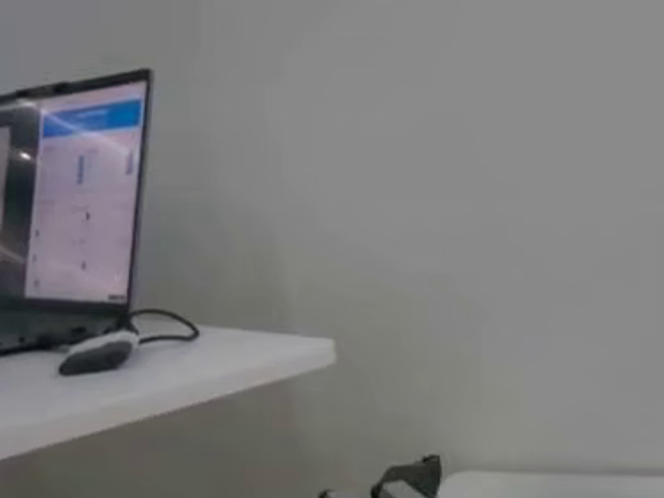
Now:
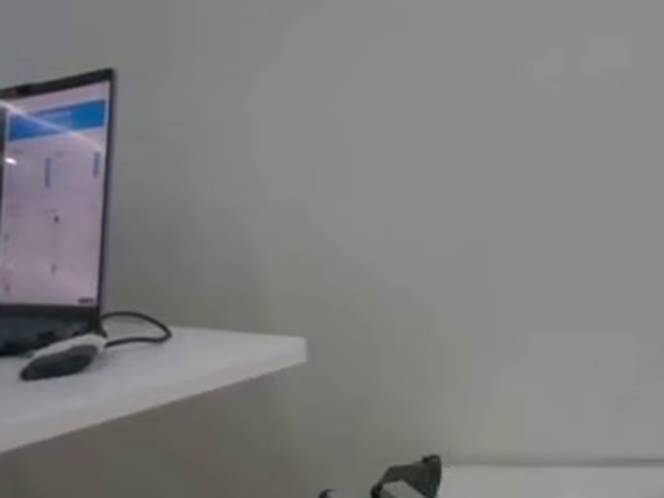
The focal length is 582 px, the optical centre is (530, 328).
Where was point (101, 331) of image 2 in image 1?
[132, 328]
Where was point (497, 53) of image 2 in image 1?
[525, 60]
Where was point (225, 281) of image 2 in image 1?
[247, 280]
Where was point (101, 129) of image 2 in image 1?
[136, 128]
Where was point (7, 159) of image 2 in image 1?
[41, 156]
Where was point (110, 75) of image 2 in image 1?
[147, 75]
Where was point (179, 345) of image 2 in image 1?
[208, 343]
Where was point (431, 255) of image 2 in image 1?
[454, 258]
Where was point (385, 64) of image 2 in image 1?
[414, 68]
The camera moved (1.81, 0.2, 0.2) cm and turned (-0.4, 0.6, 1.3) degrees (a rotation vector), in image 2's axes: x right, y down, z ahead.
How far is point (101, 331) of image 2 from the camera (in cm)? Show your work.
Same point in image 1: (132, 328)
Lens distortion: small
Without the rotation = (132, 328) rotated by (0.4, -0.6, -1.3) degrees = (123, 333)
Shift in x = 123 - 101 = 22 px
Pixels from centre = 123 - 530 = -407 px
Depth = (focal length * move right - pixels from centre * move ahead) / shift = (582 * 1.81 - (-407) * 0.2) / 22 = (1053.42 - (-81.4)) / 22 = 1134.82 / 22 = 51.6 cm
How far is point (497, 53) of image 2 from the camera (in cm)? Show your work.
Same point in image 1: (525, 60)
Lens distortion: small
Without the rotation = (525, 60) rotated by (0.4, -0.6, -1.3) degrees = (513, 55)
Shift in x = 513 - 497 = 16 px
Pixels from centre = 513 - 530 = -17 px
Depth = (focal length * move right - pixels from centre * move ahead) / shift = (582 * 1.81 - (-17) * 0.2) / 16 = (1053.42 - (-3.4)) / 16 = 1056.82 / 16 = 66.1 cm
